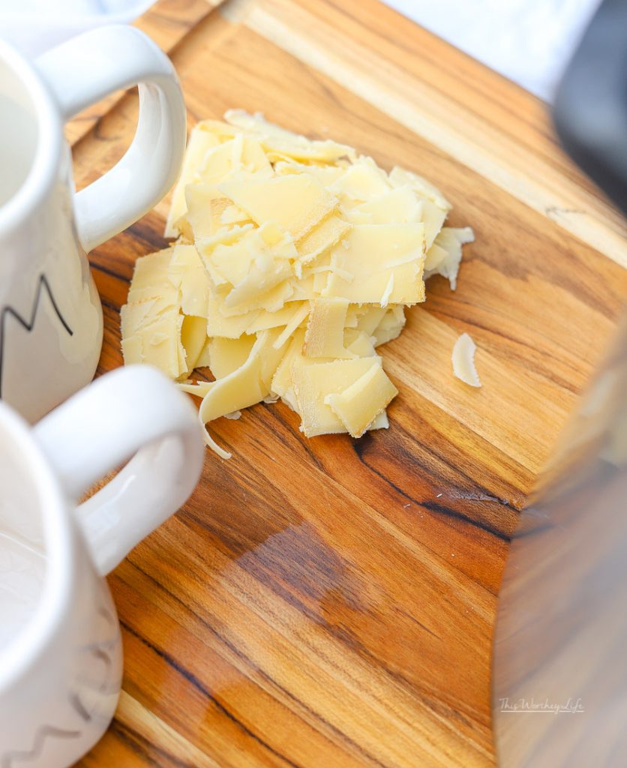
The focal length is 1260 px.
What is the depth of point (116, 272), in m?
0.485
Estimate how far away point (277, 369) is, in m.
0.462
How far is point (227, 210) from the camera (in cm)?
46.4
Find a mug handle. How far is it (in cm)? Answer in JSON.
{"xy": [154, 131], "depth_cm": 43.0}
